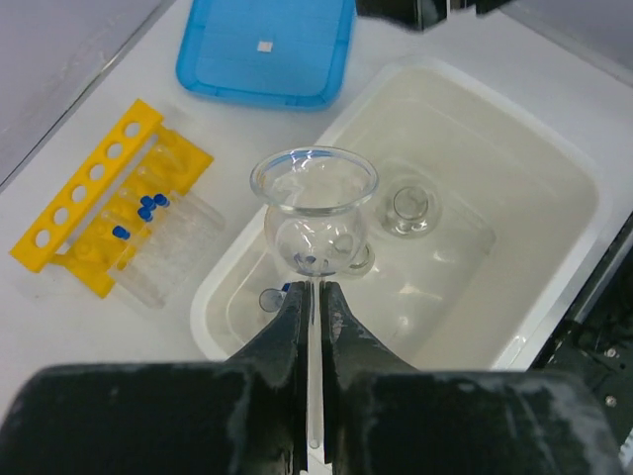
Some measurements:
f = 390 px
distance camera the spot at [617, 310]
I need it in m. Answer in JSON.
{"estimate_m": 0.455}

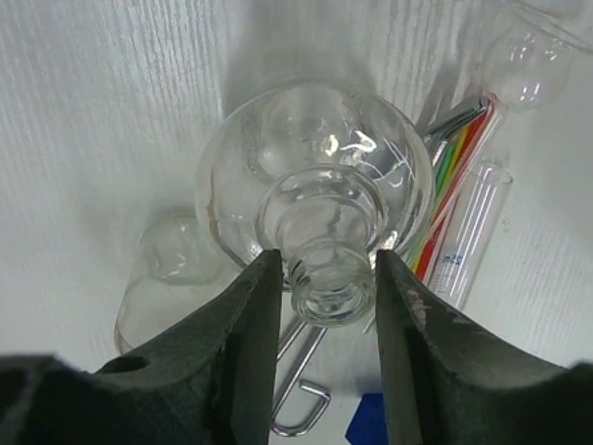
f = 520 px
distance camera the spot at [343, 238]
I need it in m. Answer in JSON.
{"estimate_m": 0.157}

